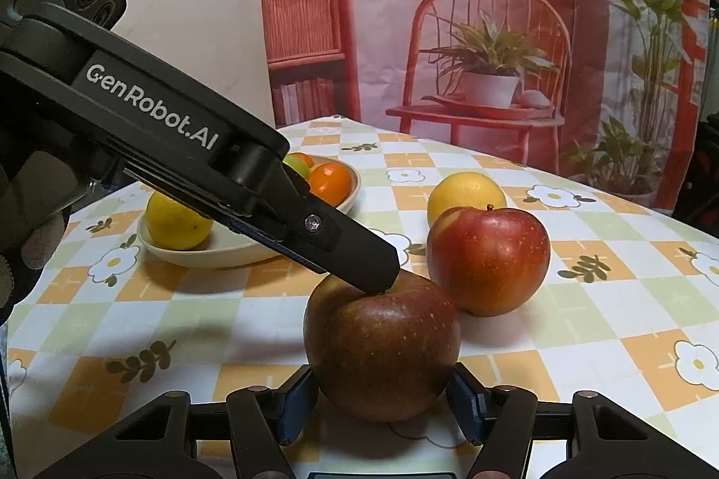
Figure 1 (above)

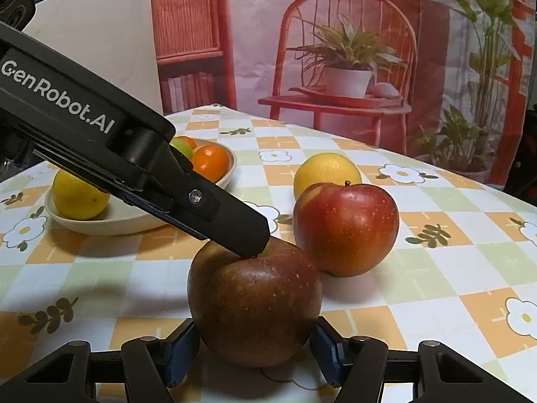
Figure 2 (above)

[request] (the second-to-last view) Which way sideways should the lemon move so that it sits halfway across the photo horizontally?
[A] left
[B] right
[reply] B
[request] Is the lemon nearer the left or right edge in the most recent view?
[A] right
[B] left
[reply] B
